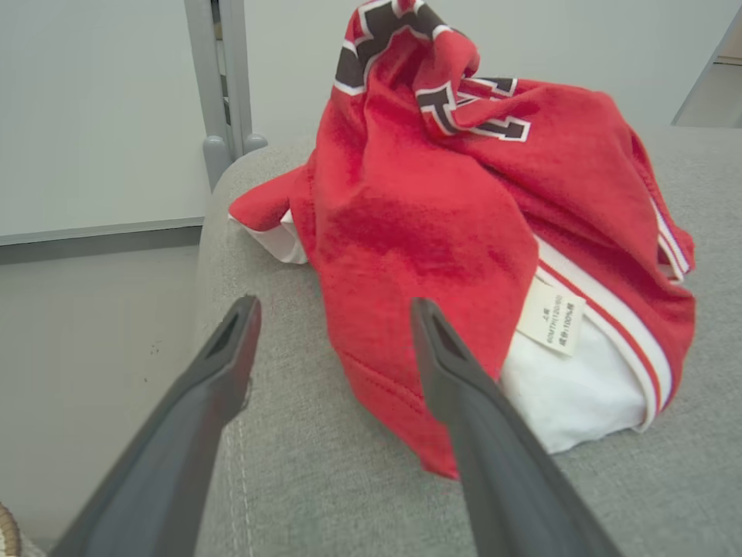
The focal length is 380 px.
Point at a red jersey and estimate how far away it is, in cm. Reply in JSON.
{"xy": [430, 233], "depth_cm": 13.9}
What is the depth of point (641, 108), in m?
0.783
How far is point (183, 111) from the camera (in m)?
0.605
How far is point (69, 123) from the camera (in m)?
0.578
